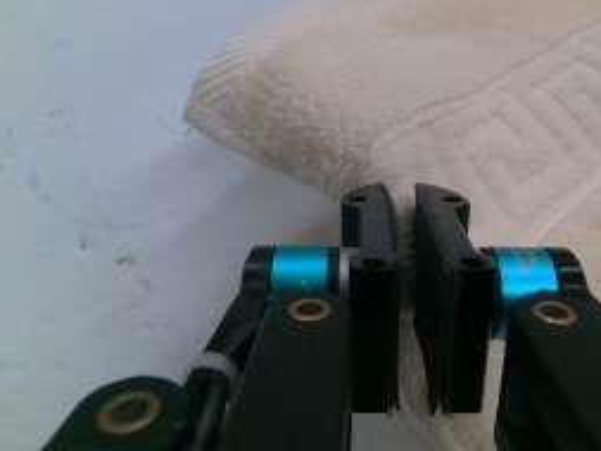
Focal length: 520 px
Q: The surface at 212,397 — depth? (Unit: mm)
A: Approximately 63 millimetres
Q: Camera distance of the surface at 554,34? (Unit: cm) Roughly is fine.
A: Approximately 18 centimetres
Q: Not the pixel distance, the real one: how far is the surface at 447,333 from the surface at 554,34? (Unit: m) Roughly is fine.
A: Approximately 0.16 metres
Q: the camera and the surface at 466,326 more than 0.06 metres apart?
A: Yes
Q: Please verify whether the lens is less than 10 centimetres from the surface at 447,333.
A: Yes
